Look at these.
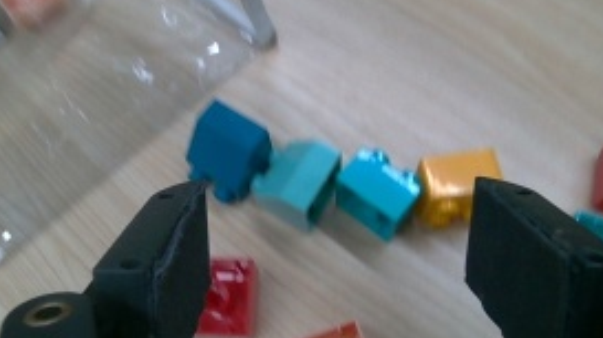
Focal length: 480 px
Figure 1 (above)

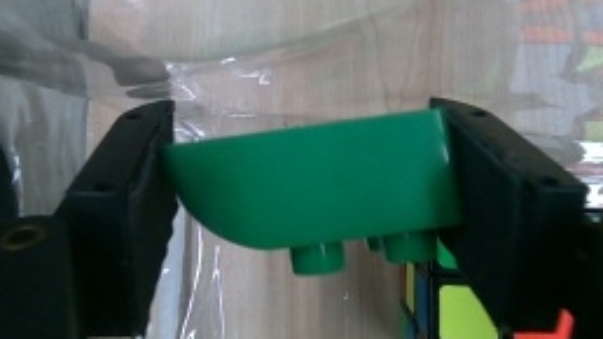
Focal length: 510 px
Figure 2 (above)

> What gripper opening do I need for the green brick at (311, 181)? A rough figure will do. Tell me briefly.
It's about 25 mm across.
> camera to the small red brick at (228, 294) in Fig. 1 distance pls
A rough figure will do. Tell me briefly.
The small red brick at (228, 294) in Fig. 1 sits about 195 mm away.
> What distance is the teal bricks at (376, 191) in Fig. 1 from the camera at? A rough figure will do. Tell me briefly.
Looks like 197 mm.
